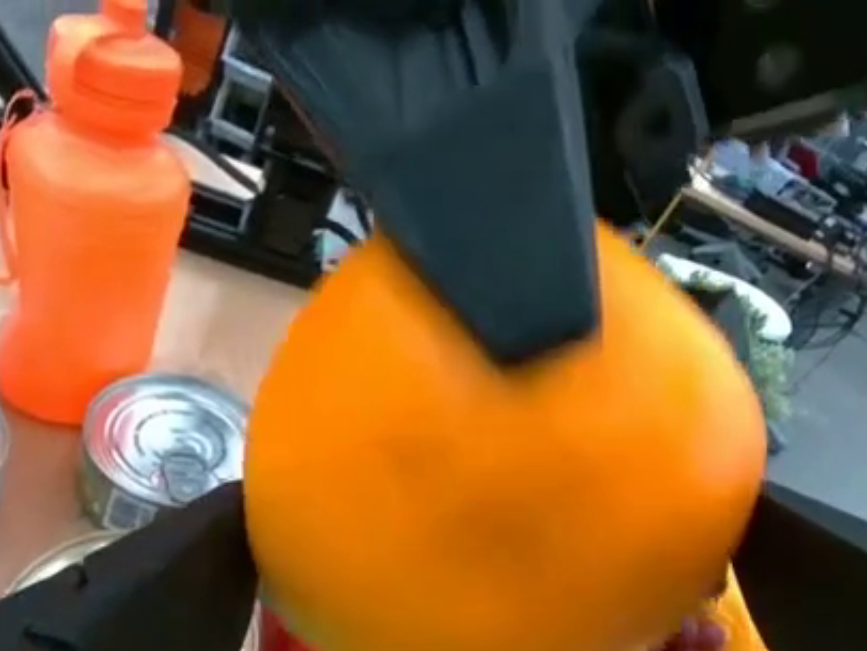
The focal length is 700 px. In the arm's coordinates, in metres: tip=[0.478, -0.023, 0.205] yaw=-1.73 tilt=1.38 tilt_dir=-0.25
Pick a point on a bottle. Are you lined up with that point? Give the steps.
Bottle: pixel (95, 205)
Where the gripper would land, going straight down: (495, 506)
Gap right in the image ~ -0.124 m
Gap up in the image ~ 0.185 m
Image right, in the arm's axes = (cos(yaw), sin(yaw)) = (cos(-1.73), sin(-1.73)) = (-0.159, -0.987)
Image up, in the arm's axes = (-sin(yaw), cos(yaw)) = (0.987, -0.159)
Move = gap right * image right + gap up * image up = -0.124 * (-0.159, -0.987) + 0.185 * (0.987, -0.159) = (0.202, 0.093) m
Target = tip + move = (0.478, -0.023) + (0.202, 0.093) = (0.680, 0.070) m
Length of the move = sqrt(0.202**2 + 0.093**2) = 0.222 m
Lined up (within 0.02 m)? 0.222 >= 0.02, so no
